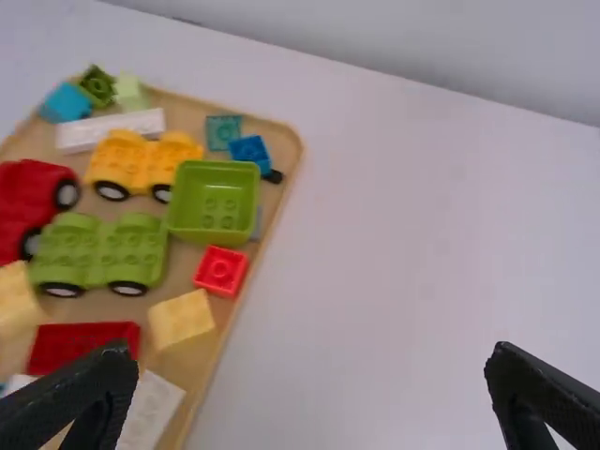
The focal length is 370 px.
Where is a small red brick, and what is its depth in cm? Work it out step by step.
Position in the image: (222, 270)
Edge pixels: (213, 292), (230, 249)
Size in pixels = sqrt((230 - 213)^2 + (292 - 249)^2) = 46 px
Real size: about 3.4 cm
Distance = focal length * real size / size in pixels = 370 * 3.4 / 46 = 27.3 cm
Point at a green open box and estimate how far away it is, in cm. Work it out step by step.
Position in the image: (217, 201)
Edge pixels: (209, 244), (217, 160)
Size in pixels = sqrt((217 - 209)^2 + (244 - 160)^2) = 84 px
Real size: about 6.8 cm
Distance = focal length * real size / size in pixels = 370 * 6.8 / 84 = 30.0 cm
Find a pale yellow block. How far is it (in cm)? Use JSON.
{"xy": [180, 320], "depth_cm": 25.5}
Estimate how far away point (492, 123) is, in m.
0.394
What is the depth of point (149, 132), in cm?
34.7
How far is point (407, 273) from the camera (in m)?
0.307
